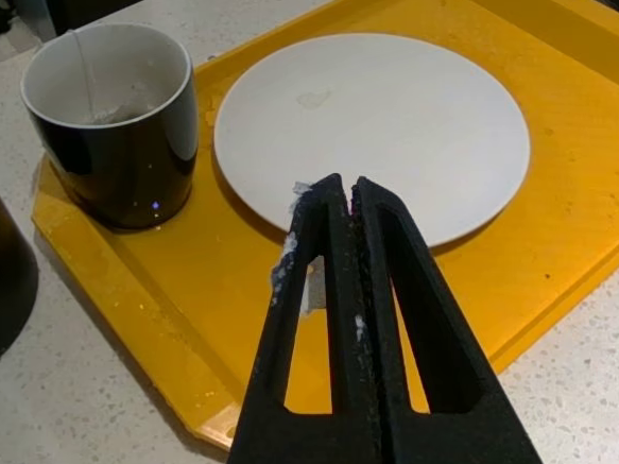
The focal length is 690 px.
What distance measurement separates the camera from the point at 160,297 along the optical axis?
0.390 m

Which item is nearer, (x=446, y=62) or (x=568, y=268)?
(x=568, y=268)

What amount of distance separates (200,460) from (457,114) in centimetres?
29.0

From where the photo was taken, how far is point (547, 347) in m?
0.377

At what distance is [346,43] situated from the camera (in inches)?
20.48

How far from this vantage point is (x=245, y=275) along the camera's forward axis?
1.322ft

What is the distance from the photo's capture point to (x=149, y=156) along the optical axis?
0.372 meters

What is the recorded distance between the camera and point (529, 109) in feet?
1.651

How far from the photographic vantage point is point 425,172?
448mm

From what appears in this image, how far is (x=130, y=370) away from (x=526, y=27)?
41.5 cm

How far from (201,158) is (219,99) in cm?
6.4

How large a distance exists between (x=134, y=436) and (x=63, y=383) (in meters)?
0.049

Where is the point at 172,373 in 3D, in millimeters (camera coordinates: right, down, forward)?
(-67, 69, 334)

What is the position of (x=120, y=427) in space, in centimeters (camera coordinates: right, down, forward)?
(-9.3, 9.5, 33.2)

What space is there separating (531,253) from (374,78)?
0.174m

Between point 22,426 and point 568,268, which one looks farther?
point 568,268

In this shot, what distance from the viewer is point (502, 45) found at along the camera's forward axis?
0.551 m

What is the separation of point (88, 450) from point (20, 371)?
0.060 m

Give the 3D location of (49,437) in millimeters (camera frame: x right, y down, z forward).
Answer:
(-126, 100, 327)

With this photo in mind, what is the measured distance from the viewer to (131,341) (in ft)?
1.131

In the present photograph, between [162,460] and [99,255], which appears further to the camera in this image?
[99,255]

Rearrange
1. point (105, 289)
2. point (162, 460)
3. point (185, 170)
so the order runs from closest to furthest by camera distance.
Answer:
point (162, 460) < point (105, 289) < point (185, 170)

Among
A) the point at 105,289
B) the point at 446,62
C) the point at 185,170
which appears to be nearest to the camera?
the point at 105,289
